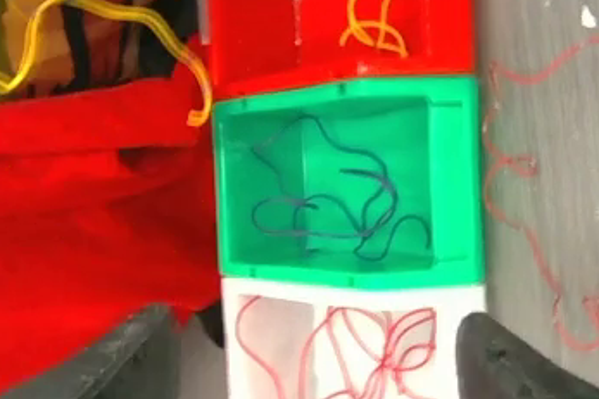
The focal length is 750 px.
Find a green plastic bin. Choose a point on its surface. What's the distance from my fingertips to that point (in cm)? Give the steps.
Where the fingertips would meet: at (313, 317), depth ≈ 14.9 cm
Green plastic bin: at (313, 144), depth ≈ 55.2 cm
Forward = object depth − fingertip depth = 55.2 − 14.9 = 40.3 cm
Right of the fingertips ≈ -0.7 cm
Down from the fingertips ≈ -7.9 cm
Total distance = √(forward² + right² + down²) = √(40.3² + (-0.7)² + (-7.9)²) = 41.1 cm
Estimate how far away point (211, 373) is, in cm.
67.6
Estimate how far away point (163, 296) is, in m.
0.526
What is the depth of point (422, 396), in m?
0.504
